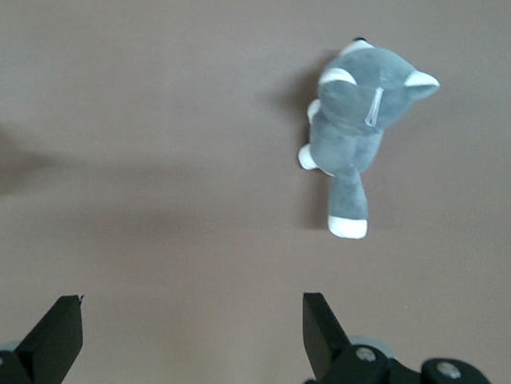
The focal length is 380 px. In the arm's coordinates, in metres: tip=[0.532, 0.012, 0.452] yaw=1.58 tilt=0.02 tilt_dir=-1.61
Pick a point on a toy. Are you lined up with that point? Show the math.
Toy: at (369, 86)
Spot straight below the gripper: (214, 167)
Offset right in the image ≈ 0.188 m
Offset up in the image ≈ 0.116 m
Image right, in the arm's axes = (cos(yaw), sin(yaw)) = (cos(1.58), sin(1.58)) = (-0.009, 1.000)
Image up, in the arm's axes = (-sin(yaw), cos(yaw)) = (-1.000, -0.009)
Move = offset right · image right + offset up · image up = 0.188 · (-0.009, 1.000) + 0.116 · (-1.000, -0.009) = (-0.118, 0.187) m
New position = tip + move = (0.532, 0.012) + (-0.118, 0.187) = (0.414, 0.199) m
Distance to move = √((-0.118)² + 0.187²) = 0.221 m
Lined up (within 0.02 m)? 0.221 ≥ 0.02, so no
